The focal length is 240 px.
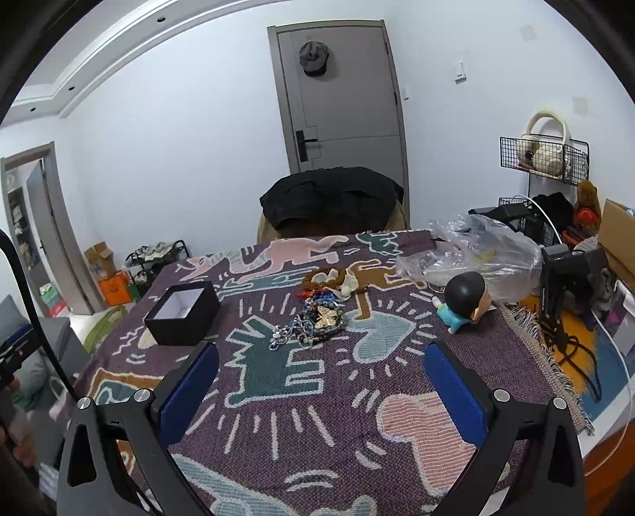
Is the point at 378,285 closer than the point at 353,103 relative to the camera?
Yes

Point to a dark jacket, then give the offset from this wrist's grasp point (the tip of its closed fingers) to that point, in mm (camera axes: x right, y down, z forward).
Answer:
(331, 199), offset (35, -291, 682)

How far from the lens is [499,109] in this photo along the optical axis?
0.565 m

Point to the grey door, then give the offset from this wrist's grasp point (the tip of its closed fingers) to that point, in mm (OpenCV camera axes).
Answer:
(337,99), offset (116, -1273, 1293)

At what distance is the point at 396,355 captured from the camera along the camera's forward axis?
29.5cm

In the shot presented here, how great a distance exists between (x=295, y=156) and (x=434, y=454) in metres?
1.801

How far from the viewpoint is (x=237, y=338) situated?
36.7 centimetres

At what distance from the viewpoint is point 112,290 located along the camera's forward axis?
192.8cm

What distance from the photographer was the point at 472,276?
0.276 m

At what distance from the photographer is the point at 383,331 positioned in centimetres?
33.7

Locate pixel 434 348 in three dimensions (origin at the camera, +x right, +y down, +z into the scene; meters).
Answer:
(0.051, 0.034, 0.099)

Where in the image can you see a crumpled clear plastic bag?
(472, 250)

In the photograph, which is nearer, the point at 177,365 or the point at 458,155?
the point at 177,365

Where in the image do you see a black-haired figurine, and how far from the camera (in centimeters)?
(462, 306), 27.0 centimeters

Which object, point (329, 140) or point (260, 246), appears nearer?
point (260, 246)

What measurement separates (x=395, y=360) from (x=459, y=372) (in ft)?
0.746

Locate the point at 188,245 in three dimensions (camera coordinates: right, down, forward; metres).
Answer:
(-1.166, -0.241, 1.912)

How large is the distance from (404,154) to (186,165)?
1695 mm

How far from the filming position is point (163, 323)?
337 millimetres

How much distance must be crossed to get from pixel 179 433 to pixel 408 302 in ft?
1.240

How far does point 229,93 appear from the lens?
1344 millimetres
